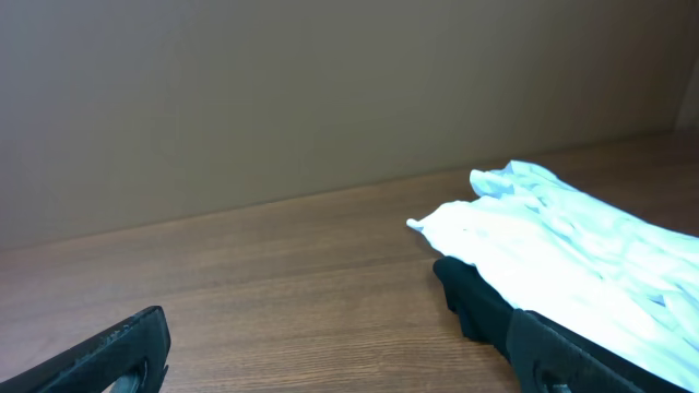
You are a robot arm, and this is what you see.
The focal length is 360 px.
Under 0.23m from my fingertips to the white shirt at (568, 246)? (Y/N)
Answer: N
how far the black garment at (474, 300) from gripper fingers
Reply in plain English.
Answer: Measured from the fingertips, the black garment at (474, 300) is 0.247m away.
